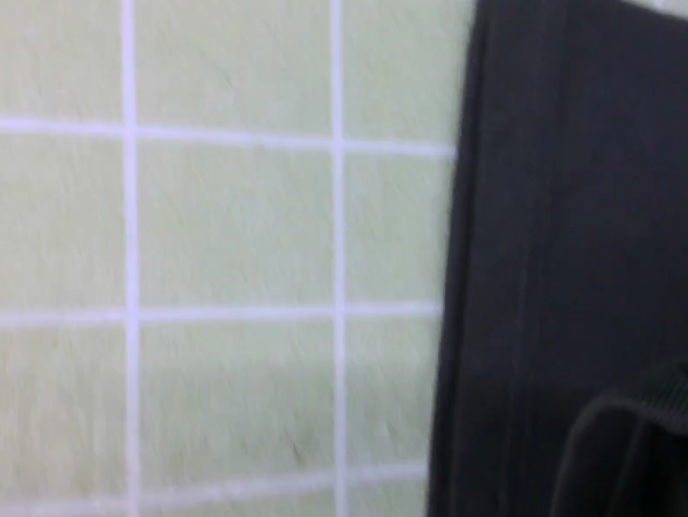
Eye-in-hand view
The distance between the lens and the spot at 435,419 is 0.197 meters.
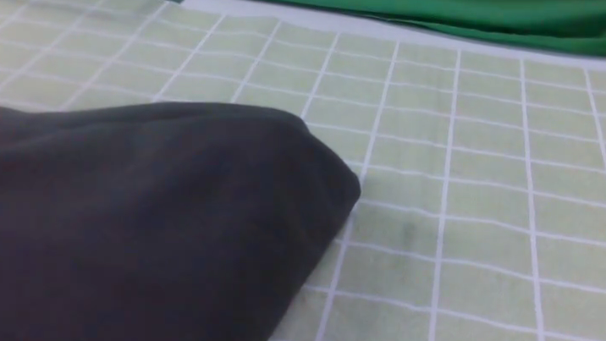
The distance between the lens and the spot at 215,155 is 0.343 meters.
